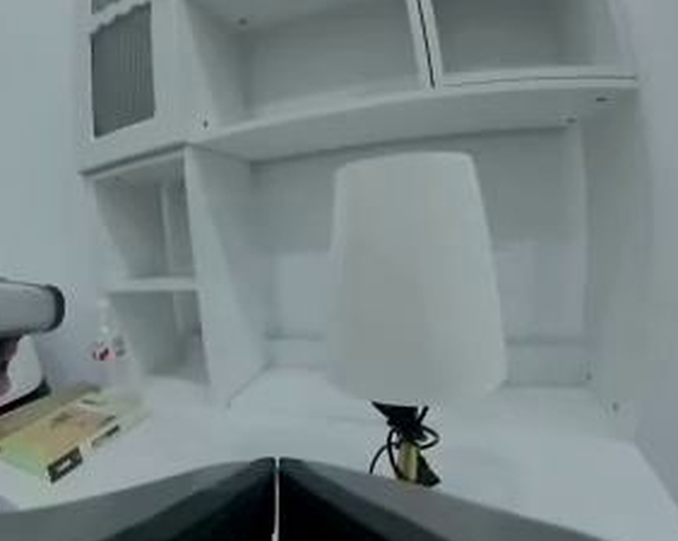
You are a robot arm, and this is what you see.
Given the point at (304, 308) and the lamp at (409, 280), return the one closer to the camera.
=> The lamp at (409, 280) is the nearer one.
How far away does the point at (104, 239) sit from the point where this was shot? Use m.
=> That's 0.698 m.
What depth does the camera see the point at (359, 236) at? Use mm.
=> 267 mm, roughly.
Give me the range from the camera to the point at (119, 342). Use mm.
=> About 679 mm from the camera.
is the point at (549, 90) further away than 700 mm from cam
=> Nope
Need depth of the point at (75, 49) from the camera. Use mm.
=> Maybe 617 mm.
